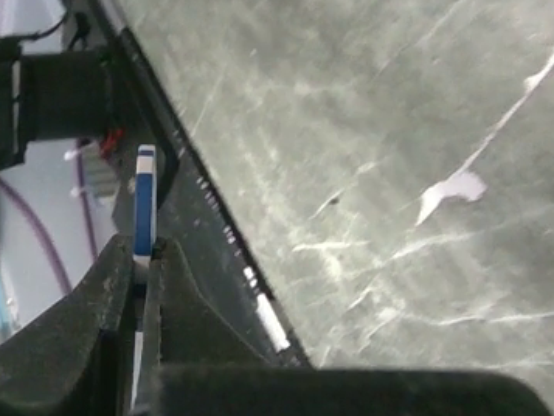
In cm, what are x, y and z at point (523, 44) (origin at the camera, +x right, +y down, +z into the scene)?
(7.4, -5.0, 21.5)

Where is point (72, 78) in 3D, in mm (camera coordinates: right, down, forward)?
(-137, -86, 431)

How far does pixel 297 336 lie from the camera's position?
0.336 m

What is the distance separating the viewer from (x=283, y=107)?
1.048 feet

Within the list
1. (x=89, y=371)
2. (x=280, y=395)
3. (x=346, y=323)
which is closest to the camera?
(x=280, y=395)

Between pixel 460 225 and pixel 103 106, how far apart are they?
0.923 feet

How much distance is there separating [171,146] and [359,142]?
6.65 inches

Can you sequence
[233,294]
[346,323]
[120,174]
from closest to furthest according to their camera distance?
[346,323] → [233,294] → [120,174]

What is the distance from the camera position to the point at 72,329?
87 millimetres

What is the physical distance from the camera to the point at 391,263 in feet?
0.902

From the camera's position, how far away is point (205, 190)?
1.276 ft

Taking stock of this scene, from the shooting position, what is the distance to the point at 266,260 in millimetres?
349

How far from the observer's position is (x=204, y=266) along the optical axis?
1.308ft

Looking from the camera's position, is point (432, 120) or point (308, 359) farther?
point (308, 359)

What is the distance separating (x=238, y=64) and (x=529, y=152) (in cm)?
16.8

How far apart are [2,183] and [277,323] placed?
1.933ft

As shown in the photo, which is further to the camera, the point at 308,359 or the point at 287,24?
the point at 308,359

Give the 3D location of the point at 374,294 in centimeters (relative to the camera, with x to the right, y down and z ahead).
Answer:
(3.8, 3.5, 28.5)

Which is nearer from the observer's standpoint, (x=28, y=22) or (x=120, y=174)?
(x=120, y=174)

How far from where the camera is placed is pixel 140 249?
131mm

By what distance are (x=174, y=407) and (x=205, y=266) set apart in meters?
0.369

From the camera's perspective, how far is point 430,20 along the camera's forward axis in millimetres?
242

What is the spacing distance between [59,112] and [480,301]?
29.7 cm
